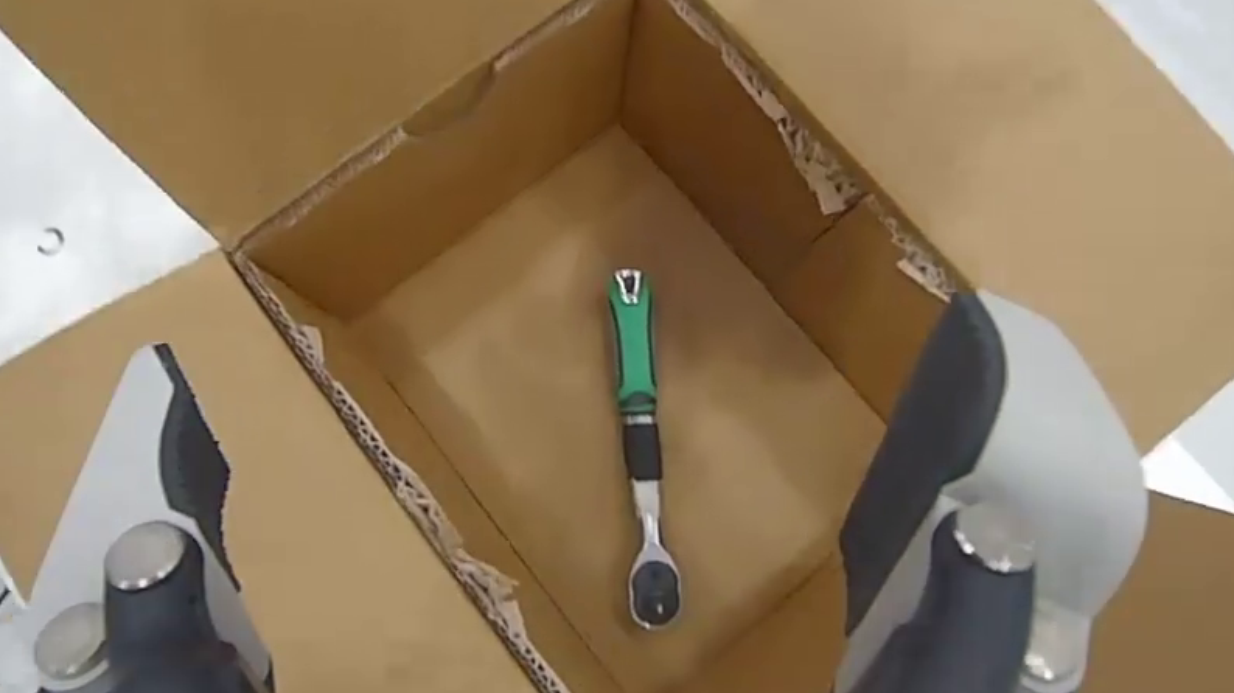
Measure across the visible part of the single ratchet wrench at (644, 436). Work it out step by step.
Physical span: about 19.3 cm
Edge pixels: (633, 270), (658, 629)
Span in the image = sqrt((658 - 633)^2 + (629 - 270)^2) = 360 px
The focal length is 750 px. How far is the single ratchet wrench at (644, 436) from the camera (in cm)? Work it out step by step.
Distance = focal length * physical span / span in the image = 750 * 19.3 / 360 = 40.2 cm
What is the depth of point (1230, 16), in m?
1.23
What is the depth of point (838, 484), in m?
0.43
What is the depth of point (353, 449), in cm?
29.1
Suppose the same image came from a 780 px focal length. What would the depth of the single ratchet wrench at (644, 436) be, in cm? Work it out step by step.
Distance = focal length * physical span / span in the image = 780 * 19.3 / 360 = 41.8 cm
